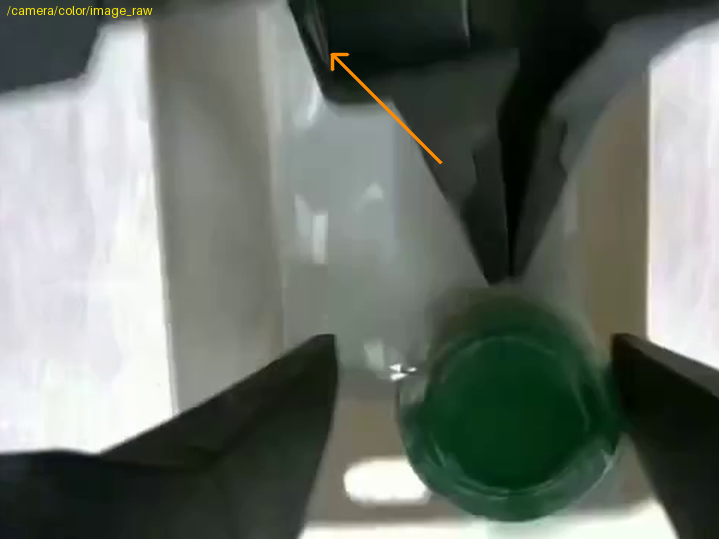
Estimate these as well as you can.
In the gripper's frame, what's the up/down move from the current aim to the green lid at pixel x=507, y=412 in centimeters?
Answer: down 0.9 centimetres
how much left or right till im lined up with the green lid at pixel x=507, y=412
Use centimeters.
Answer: right 0.7 centimetres
